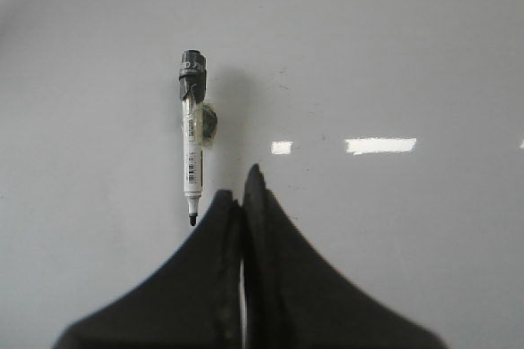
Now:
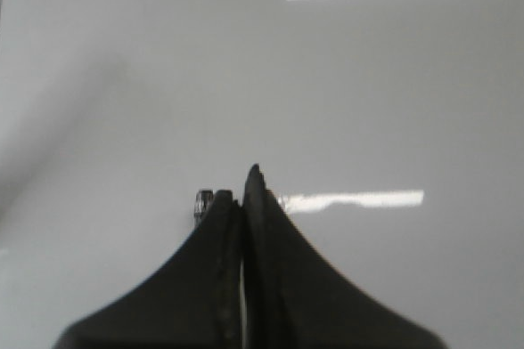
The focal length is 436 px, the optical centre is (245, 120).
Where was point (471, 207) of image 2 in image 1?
[486, 77]
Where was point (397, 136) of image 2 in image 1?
[410, 0]
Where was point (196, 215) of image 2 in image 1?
[182, 79]
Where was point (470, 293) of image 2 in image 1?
[477, 166]
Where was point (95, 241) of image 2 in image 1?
[70, 105]
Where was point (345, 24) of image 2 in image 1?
out of view
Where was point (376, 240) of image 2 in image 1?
[379, 110]
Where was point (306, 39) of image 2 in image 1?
out of view
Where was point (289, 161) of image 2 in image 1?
[286, 25]
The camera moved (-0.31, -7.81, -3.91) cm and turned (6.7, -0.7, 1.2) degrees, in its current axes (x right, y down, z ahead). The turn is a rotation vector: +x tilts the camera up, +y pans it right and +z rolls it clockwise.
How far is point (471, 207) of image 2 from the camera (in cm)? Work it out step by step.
Match in image 1: (486, 77)
Lens distortion: small
With the camera's turn undone = (486, 77) rotated by (-6.7, 0.7, -1.2) degrees = (491, 123)
Shift in y = 123 - 207 = -84 px
Pixels from centre = 123 - 120 = 3 px
Depth = (focal length × move down - pixels from centre × move ahead) / shift = (436 × (-7.81) - 3 × (-3.91)) / (-84) = (-3405.16 - (-11.73)) / (-84) = -3393.43 / (-84) = 40.4 cm
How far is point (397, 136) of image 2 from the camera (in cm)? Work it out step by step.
Match in image 1: (410, 0)
Lens distortion: small
With the camera's turn undone = (410, 0) rotated by (-6.7, 0.7, -1.2) degrees = (410, 50)
Shift in y = 50 - 136 = -86 px
Pixels from centre = 50 - 120 = -70 px
Depth = (focal length × move down - pixels from centre × move ahead) / shift = (436 × (-7.81) - (-70) × (-3.91)) / (-86) = (-3405.16 - 273.7) / (-86) = -3678.86 / (-86) = 42.8 cm
